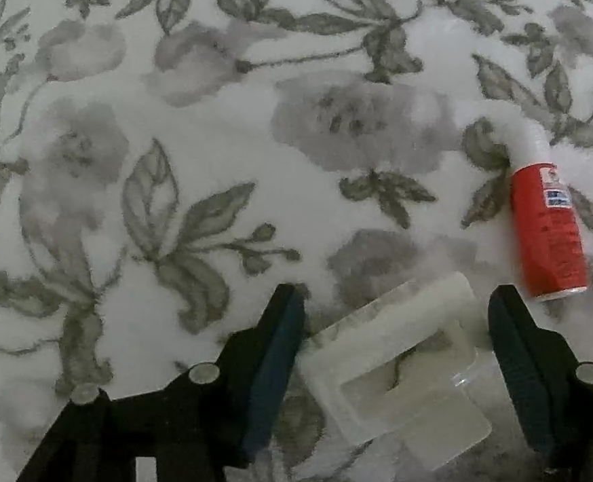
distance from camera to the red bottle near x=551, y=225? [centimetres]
13.4
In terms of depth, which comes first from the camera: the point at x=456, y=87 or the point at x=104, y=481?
point at x=104, y=481
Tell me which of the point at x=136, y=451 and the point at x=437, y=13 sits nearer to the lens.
point at x=136, y=451
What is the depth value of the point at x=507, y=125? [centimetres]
15.9
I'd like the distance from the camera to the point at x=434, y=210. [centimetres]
15.7
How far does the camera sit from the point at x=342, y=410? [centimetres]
12.1
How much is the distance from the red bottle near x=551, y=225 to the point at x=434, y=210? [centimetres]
4.7
